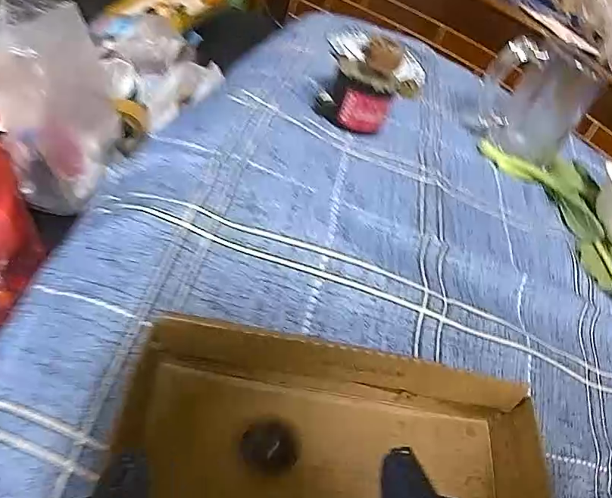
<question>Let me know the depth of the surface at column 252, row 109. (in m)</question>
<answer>0.378</answer>
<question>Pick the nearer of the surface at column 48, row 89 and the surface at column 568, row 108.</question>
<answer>surface at column 568, row 108</answer>
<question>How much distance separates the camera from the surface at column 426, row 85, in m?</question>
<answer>0.540</answer>
